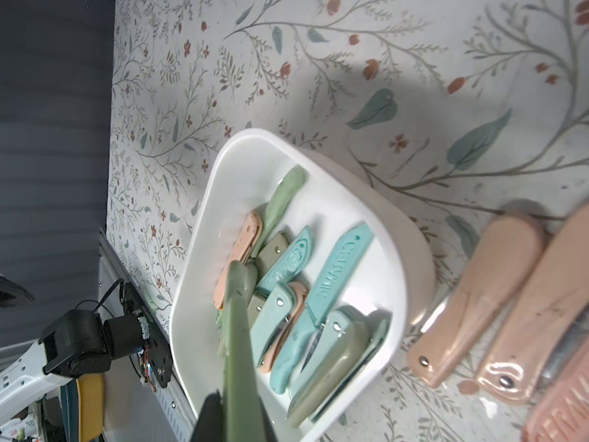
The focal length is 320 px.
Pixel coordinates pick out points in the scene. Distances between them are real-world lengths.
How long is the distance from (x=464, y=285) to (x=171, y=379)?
1.438ft

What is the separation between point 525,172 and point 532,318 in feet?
0.206

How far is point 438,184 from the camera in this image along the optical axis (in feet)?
0.643

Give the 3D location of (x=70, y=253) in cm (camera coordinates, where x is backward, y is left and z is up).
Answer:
(-64.7, 51.7, -6.9)

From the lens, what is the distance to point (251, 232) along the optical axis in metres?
0.272

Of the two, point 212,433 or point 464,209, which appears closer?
point 212,433

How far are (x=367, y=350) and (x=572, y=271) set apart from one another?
0.105m

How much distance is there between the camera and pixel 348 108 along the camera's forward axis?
230mm

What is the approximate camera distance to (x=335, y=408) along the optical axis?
16.9 centimetres

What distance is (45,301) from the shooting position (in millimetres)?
645

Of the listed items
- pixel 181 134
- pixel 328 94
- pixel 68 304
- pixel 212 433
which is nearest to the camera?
pixel 212 433

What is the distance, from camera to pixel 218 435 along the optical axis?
0.238 feet

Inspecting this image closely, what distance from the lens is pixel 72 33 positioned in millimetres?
514

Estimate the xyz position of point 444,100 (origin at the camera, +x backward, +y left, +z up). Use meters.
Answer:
(-0.192, -0.079, 0.061)

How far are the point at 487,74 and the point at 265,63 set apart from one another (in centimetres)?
16.9

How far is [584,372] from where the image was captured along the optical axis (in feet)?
0.521

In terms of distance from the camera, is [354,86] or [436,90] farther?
[354,86]

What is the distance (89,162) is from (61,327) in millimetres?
344

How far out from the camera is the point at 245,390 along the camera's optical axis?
0.079m

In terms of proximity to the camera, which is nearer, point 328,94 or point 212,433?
point 212,433

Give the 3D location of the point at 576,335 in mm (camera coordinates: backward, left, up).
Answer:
(-162, -121, -47)

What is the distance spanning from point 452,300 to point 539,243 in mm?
44

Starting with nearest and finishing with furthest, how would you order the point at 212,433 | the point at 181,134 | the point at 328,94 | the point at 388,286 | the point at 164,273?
1. the point at 212,433
2. the point at 388,286
3. the point at 328,94
4. the point at 181,134
5. the point at 164,273
